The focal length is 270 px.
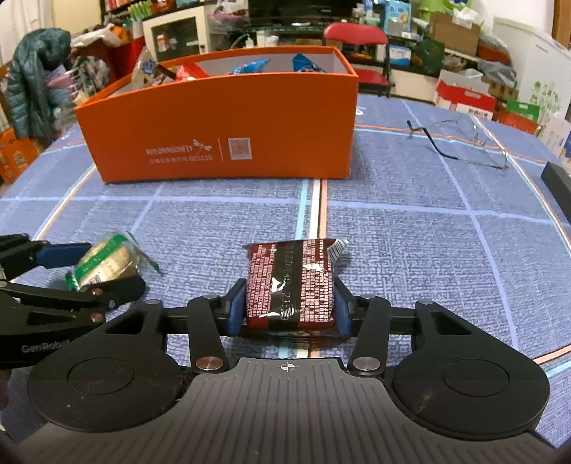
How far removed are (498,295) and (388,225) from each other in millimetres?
113

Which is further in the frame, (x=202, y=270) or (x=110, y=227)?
(x=110, y=227)

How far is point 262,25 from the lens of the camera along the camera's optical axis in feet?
4.14

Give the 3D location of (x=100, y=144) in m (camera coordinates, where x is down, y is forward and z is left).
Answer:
(-0.087, 0.224, 0.207)

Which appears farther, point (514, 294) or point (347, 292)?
point (514, 294)

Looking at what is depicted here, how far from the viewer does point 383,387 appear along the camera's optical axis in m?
0.05

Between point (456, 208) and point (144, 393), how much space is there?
269 mm

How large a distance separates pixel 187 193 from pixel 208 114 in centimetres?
8.2

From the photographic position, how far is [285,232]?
20.7 cm

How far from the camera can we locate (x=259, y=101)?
0.649ft

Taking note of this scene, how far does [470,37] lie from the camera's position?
996mm

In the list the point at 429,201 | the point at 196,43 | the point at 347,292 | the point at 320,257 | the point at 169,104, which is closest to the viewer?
the point at 347,292

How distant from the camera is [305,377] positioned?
0.180ft

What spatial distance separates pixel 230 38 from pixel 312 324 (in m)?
1.74

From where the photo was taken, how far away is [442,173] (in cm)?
26.6

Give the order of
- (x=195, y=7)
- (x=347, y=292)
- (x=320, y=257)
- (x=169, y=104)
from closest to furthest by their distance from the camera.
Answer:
(x=347, y=292)
(x=320, y=257)
(x=169, y=104)
(x=195, y=7)

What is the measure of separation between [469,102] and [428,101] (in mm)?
257

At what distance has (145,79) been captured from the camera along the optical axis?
26.5 centimetres

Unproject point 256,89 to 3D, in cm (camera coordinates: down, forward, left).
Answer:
(-10.6, 19.0, 2.8)

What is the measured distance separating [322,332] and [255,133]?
17.2 cm

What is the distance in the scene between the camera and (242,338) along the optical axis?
148mm

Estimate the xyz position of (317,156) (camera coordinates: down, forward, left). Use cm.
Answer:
(-6.1, 23.5, -2.3)
